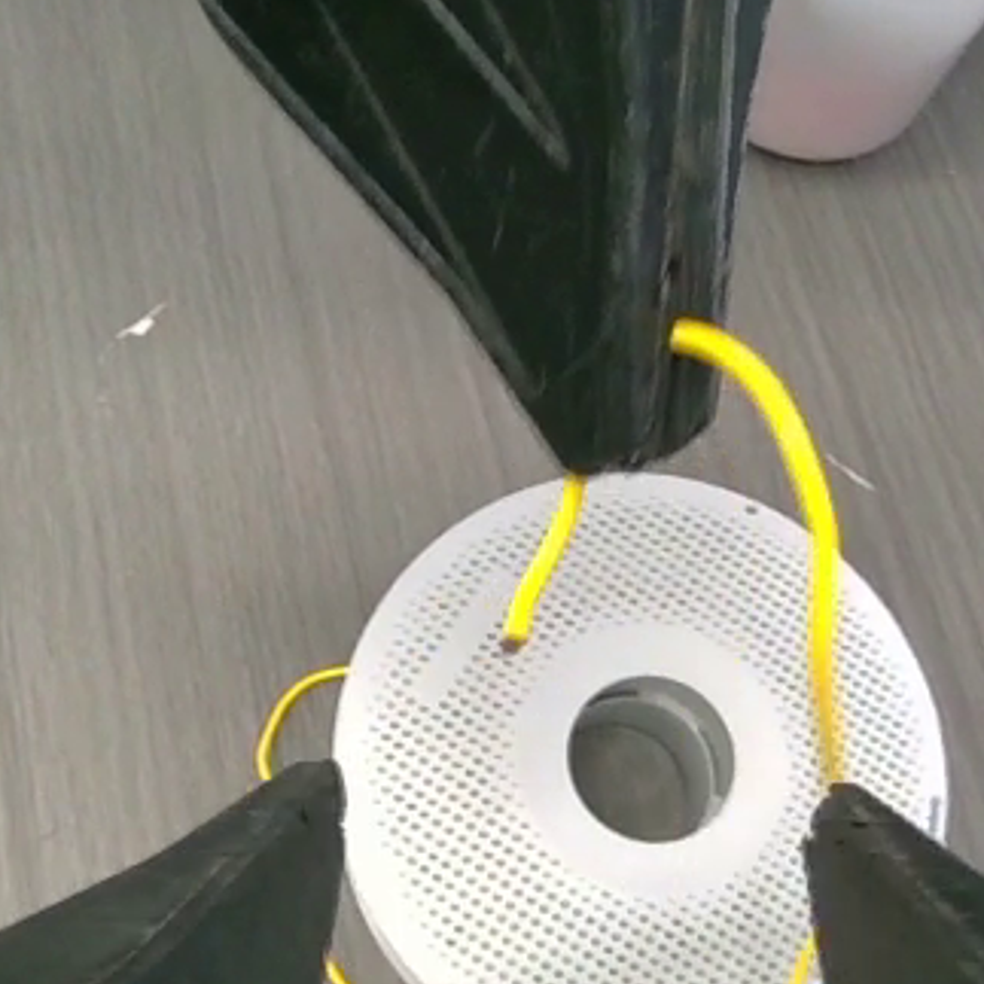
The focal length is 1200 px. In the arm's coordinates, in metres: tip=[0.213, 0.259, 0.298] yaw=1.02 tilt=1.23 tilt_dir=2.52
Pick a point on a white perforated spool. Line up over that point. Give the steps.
White perforated spool: pixel (583, 948)
Spot straight below the gripper: (449, 968)
Offset right in the image ≈ 0.039 m
Offset up in the image ≈ 0.007 m
Image right, in the arm's axes = (cos(yaw), sin(yaw)) = (cos(1.02), sin(1.02)) = (0.523, 0.852)
Image up, in the arm's axes = (-sin(yaw), cos(yaw)) = (-0.852, 0.523)
Move = offset right × image right + offset up × image up = 0.039 × (0.523, 0.852) + 0.007 × (-0.852, 0.523) = (0.014, 0.037) m
Goal = tip + move = (0.213, 0.259) + (0.014, 0.037) = (0.227, 0.296) m
Length of the move = √(0.014² + 0.037²) = 0.040 m
Lined up before the move (within 0.02 m)? 0.040 ≥ 0.02, so no
